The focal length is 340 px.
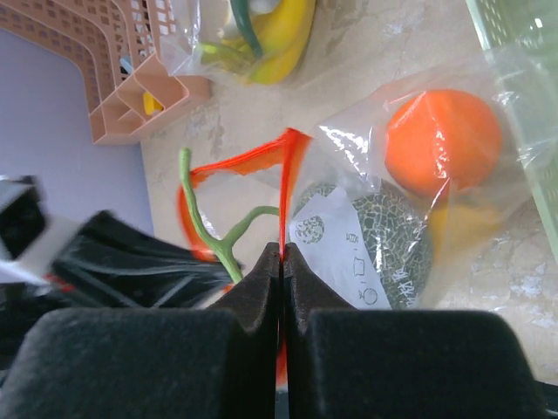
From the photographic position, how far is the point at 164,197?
2.416 ft

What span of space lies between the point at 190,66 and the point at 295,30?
0.438 feet

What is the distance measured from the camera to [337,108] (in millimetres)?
413

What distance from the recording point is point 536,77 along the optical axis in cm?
27.1

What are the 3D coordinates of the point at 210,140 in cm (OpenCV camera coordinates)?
(-13.0, -12.9, 59.7)

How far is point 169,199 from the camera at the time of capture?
0.722 m

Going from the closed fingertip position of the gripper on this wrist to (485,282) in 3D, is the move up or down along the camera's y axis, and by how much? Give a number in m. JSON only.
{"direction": "down", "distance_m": 0.050}

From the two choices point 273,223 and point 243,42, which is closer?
point 243,42

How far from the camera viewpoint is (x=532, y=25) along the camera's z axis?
0.276m

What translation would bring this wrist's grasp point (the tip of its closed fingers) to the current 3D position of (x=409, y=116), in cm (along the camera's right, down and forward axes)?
(9.5, -8.9, 10.8)

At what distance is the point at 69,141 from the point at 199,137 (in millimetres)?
318

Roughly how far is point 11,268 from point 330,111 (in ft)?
1.149

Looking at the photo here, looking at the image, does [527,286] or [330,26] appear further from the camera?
[330,26]

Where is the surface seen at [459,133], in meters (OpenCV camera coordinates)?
(0.127, -0.059, 0.247)

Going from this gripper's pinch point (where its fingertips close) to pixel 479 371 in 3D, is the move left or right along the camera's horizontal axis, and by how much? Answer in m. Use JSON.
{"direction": "right", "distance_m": 0.019}

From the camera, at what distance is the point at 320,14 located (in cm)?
41.4

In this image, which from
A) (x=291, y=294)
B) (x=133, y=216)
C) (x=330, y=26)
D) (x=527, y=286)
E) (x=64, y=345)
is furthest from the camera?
(x=133, y=216)

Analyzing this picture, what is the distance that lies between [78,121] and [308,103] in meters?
0.562

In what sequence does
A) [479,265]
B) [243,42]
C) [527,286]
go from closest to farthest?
[527,286]
[479,265]
[243,42]

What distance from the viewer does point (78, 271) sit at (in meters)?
0.245

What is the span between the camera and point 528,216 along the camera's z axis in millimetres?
295

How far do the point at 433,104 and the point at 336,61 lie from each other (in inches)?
7.67

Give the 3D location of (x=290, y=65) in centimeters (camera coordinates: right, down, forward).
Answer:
(0.7, -18.1, 41.7)

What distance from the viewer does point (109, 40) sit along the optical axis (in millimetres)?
699

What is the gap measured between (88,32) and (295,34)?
58.0 cm

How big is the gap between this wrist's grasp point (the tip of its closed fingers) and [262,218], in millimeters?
379

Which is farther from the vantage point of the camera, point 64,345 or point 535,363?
point 535,363
